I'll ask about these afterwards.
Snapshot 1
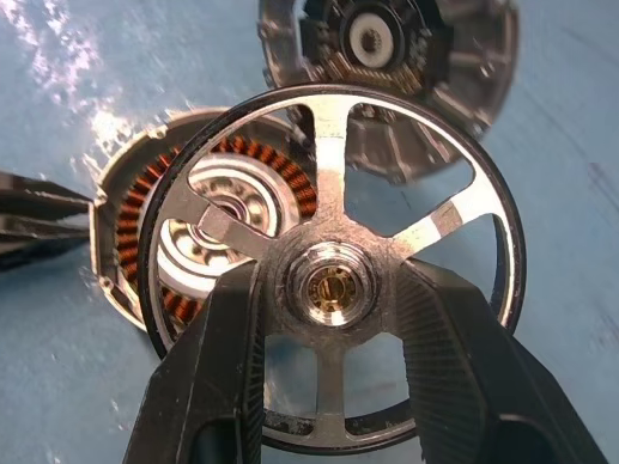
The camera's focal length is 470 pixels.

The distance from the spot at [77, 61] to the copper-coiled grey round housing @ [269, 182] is 14 centimetres.
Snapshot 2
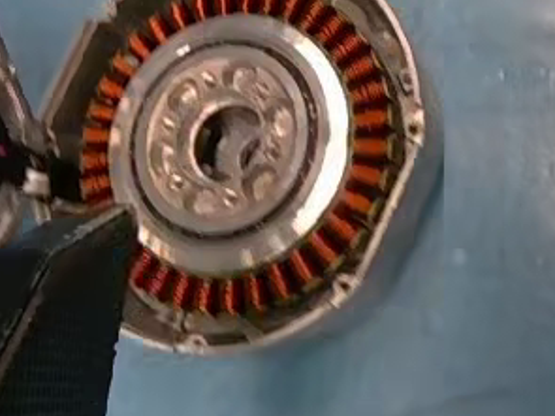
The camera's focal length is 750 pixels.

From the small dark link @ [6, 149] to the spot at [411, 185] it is 9 centimetres.
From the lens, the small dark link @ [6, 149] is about 18 centimetres away.
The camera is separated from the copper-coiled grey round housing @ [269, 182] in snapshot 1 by 18 centimetres.
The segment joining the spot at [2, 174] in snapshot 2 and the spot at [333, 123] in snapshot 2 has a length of 8 centimetres.
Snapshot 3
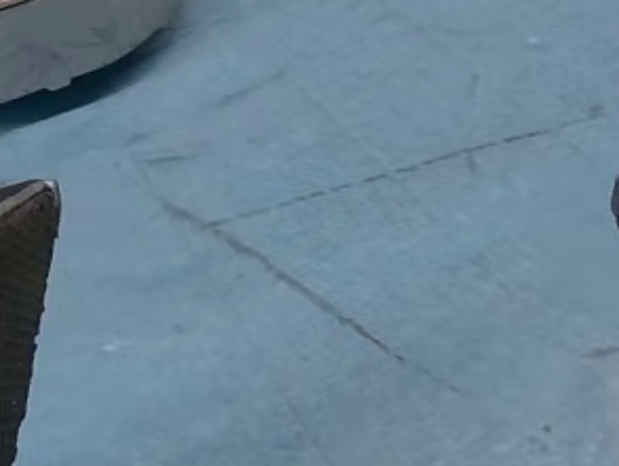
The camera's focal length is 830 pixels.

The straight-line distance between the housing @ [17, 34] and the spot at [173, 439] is 11 centimetres.
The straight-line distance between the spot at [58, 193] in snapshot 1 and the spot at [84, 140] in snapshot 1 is 5 centimetres.
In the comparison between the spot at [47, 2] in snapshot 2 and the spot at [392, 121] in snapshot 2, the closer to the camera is the spot at [392, 121] in snapshot 2.
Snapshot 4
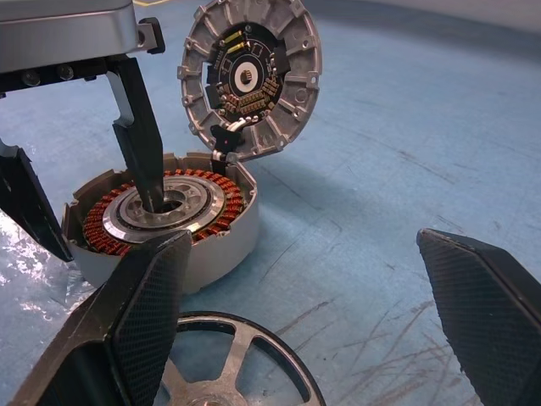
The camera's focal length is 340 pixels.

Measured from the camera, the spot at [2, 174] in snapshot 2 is 18 centimetres away.
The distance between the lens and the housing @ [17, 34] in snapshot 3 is 19 centimetres.
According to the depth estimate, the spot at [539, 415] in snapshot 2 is 16 centimetres from the camera.
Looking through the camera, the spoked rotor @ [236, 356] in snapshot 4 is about 13 centimetres away.
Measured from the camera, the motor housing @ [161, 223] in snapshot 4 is 16 centimetres away.
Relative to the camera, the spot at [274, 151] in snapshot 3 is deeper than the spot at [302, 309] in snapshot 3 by 3 centimetres.
